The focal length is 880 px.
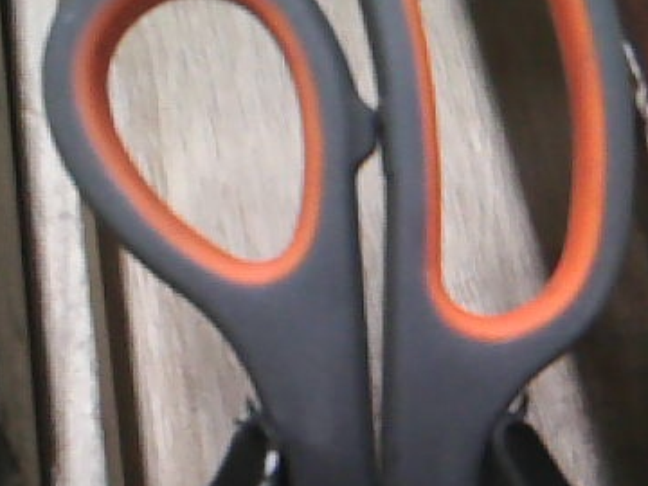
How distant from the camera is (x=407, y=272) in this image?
112 millimetres

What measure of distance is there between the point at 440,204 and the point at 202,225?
0.369 feet

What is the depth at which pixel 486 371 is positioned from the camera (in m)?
0.112

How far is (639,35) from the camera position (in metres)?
0.135

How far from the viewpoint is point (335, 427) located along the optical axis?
0.366 ft

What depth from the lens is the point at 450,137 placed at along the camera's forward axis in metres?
0.219

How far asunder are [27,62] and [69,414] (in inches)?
2.39

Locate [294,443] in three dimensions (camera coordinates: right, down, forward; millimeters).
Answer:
(-4, 25, 111)

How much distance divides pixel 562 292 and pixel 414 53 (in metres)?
0.036

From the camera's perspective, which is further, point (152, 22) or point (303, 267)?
point (152, 22)

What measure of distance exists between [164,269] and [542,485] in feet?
0.172

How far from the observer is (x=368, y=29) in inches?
4.55

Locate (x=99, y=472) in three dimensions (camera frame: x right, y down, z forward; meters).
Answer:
(-0.034, 0.035, 0.137)

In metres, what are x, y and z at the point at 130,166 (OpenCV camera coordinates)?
(-0.024, -0.010, 0.114)

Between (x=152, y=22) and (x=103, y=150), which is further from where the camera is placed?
(x=152, y=22)

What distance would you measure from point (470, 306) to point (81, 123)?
117mm

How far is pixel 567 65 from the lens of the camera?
11.5cm

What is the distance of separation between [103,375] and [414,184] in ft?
0.217

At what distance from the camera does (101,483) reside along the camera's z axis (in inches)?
5.38

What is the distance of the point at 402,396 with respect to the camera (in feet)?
0.363
